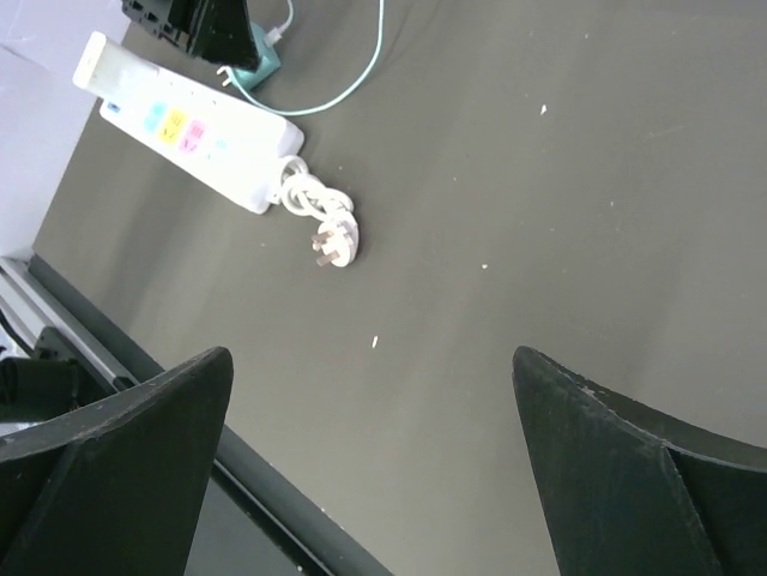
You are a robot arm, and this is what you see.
What side-to-side motion aligns the claw with the plug at x=337, y=239? Answer in millimetres.
left 28 mm
Approach-axis distance from fingertips to the plug at x=337, y=239, please. Answer in millimetres.
160 mm
